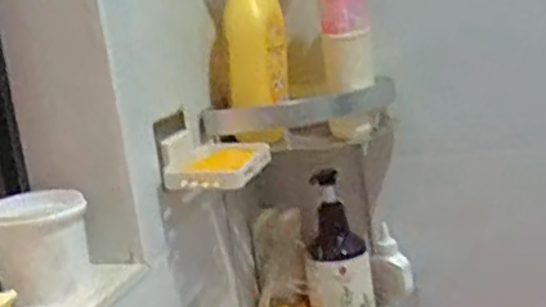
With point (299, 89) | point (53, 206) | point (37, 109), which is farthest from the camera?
point (299, 89)

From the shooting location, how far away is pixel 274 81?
2.843 feet

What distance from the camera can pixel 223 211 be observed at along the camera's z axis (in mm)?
904

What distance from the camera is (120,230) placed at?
705mm

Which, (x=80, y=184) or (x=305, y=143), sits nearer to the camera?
(x=80, y=184)

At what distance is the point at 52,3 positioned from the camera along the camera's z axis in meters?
0.676

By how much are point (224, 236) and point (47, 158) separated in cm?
26.7

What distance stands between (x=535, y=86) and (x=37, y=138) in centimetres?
87.3

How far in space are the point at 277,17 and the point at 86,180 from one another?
291 millimetres

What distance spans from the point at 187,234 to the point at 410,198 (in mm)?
320

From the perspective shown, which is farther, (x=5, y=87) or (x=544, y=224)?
(x=544, y=224)

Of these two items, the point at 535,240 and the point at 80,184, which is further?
the point at 535,240

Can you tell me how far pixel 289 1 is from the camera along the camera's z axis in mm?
882

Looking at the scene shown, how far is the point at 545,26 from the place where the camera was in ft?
3.481

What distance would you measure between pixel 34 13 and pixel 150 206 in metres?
0.218

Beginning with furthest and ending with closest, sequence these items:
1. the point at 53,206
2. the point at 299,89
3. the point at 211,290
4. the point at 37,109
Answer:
the point at 299,89 → the point at 211,290 → the point at 37,109 → the point at 53,206

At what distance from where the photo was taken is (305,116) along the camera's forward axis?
32.86 inches

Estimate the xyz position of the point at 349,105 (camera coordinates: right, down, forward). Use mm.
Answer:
(89, -56, 860)

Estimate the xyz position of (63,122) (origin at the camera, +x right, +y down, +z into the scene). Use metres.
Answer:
(-0.209, -0.031, 0.719)

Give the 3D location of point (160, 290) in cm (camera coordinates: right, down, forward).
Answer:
(-11.5, 14.0, 74.1)

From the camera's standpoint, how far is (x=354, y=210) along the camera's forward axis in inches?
37.86

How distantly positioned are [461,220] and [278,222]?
24.2 centimetres

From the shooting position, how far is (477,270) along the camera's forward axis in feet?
3.265
